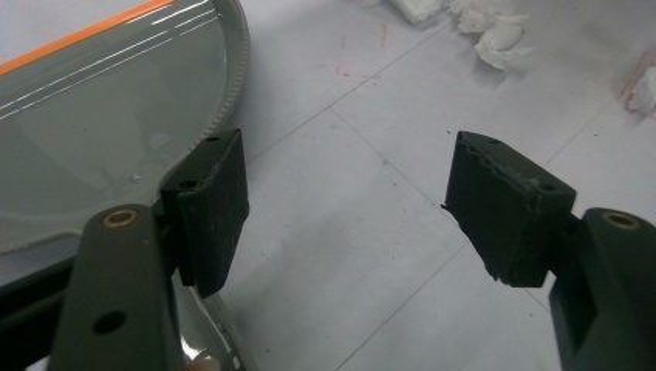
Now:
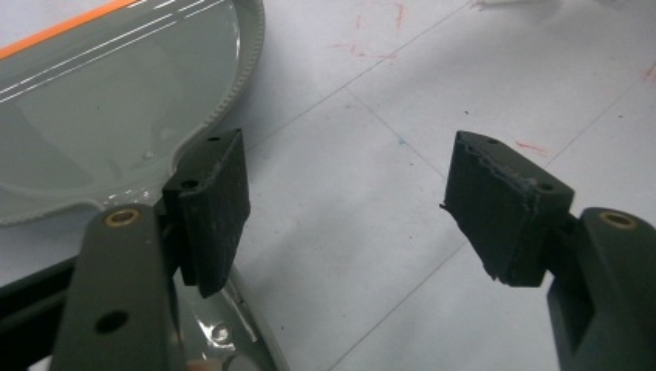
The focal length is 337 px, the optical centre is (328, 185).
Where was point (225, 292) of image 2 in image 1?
[209, 319]
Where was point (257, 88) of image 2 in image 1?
[244, 109]
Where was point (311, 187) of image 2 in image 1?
[297, 209]
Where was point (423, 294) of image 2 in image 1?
[405, 314]
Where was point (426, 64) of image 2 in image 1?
[409, 84]
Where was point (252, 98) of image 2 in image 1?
[239, 119]
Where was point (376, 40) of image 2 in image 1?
[361, 61]
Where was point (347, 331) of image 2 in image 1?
[332, 352]
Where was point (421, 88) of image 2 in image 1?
[404, 108]
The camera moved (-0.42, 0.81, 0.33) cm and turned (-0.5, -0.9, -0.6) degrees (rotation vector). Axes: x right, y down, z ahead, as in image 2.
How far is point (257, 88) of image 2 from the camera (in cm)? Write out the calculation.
Match in image 1: (244, 109)
Lens distortion: small
Without the rotation = (244, 109) rotated by (0.5, 0.9, 0.6) degrees = (250, 105)
Parallax in y = 105 − 88 = 17 px
Pixels from centre = 105 − 185 = -80 px
Depth = (focal length × move down − pixels from centre × move ahead) / parallax = (337 × 0.81 − (-80) × 0.33) / 17 = (272.97 − (-26.4)) / 17 = 299.37 / 17 = 17.6 cm
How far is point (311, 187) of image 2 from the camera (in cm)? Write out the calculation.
Match in image 1: (297, 209)
Lens distortion: small
Without the rotation = (297, 209) rotated by (0.5, 0.9, 0.6) degrees = (302, 206)
Parallax in y = 206 − 187 = 19 px
Pixels from centre = 206 − 185 = 21 px
Depth = (focal length × move down − pixels from centre × move ahead) / parallax = (337 × 0.81 − 21 × 0.33) / 19 = (272.97 − 6.93) / 19 = 266.04 / 19 = 14.0 cm
